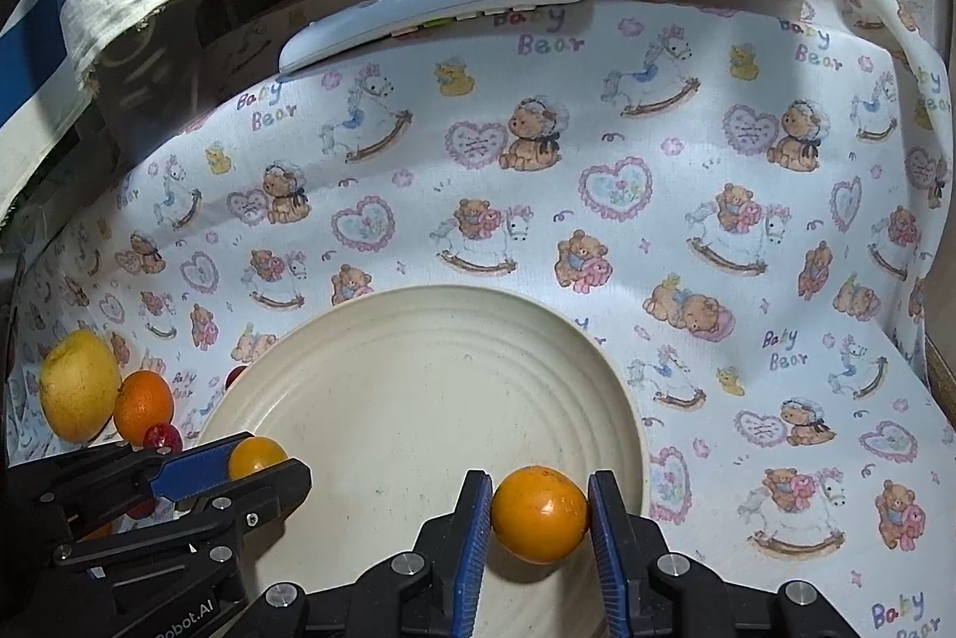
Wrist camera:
Prompt: Let me know whether the yellow cherry tomato seen at (x=537, y=511) exceeds 5.3 cm in width. Reply YES or NO.
Response: NO

Prompt: Of the two, the plate and the yellow cherry tomato seen at (x=537, y=511), which one is farther back? Answer in a sentence.
Response: Between the plate and the yellow cherry tomato seen at (x=537, y=511), the object deeper in the scene is the plate.

Prompt: How far is it from the plate seen at (x=398, y=391) over to the yellow cherry tomato seen at (x=537, y=511) in centimeters? No need to be exact. Answer in a sentence.
Response: The distance separating the plate seen at (x=398, y=391) and the yellow cherry tomato seen at (x=537, y=511) is roughly 10 cm.

